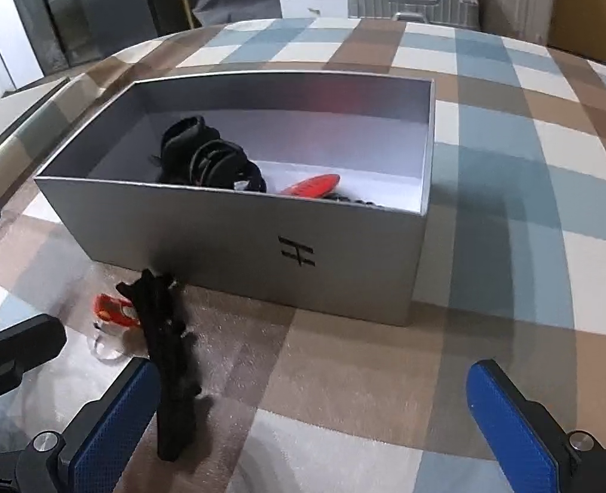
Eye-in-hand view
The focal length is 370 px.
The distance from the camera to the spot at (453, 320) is 0.146 meters.
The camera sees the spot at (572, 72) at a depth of 0.310 meters.
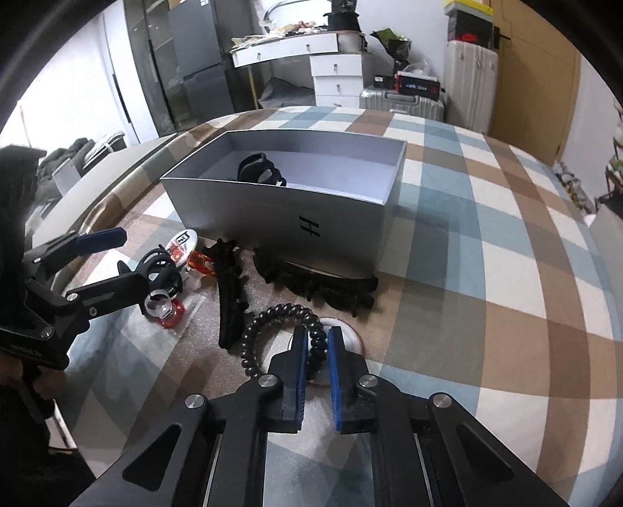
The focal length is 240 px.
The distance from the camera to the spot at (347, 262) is 0.148 meters.
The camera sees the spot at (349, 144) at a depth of 0.181 meters.
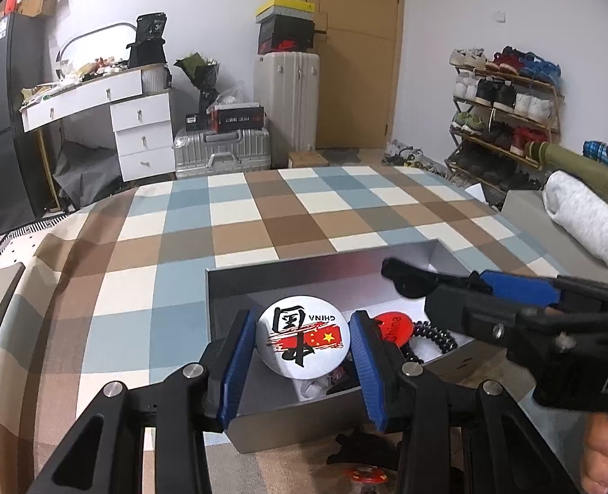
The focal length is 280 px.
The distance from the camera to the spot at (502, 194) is 1.179 meters.
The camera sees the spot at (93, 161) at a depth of 1.323 meters.
